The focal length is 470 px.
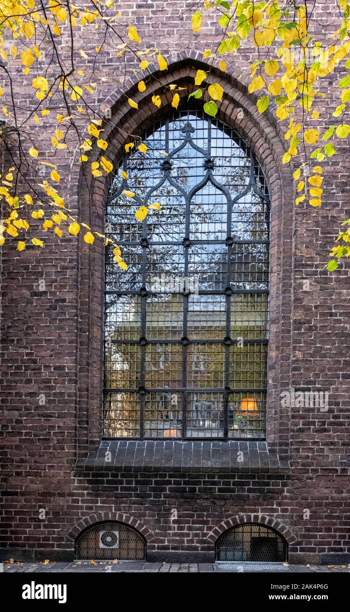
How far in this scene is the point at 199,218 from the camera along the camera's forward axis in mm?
6586

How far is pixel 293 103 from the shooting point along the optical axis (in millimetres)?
6094

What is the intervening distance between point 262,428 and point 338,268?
2361 millimetres

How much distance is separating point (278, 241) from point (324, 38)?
2689mm

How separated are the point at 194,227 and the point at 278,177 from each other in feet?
4.33

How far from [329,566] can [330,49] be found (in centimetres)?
581

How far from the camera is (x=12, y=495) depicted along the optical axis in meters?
6.10

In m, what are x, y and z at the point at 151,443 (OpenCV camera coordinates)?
(-0.32, 1.86, 6.32)

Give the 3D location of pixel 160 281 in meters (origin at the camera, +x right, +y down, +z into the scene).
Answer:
(-0.20, -0.34, 6.57)

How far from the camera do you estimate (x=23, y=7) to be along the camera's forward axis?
4168 mm

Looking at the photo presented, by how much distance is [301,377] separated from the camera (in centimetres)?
602

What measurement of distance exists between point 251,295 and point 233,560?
346 cm

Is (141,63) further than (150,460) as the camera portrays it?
No

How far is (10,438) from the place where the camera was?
20.2ft

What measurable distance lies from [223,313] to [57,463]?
299cm

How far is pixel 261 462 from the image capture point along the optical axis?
596cm

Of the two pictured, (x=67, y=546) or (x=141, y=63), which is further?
(x=67, y=546)

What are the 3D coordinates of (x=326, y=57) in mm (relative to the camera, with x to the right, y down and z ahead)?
(1379, -2270, 4254)

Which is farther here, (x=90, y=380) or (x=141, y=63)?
(x=90, y=380)

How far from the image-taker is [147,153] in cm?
673
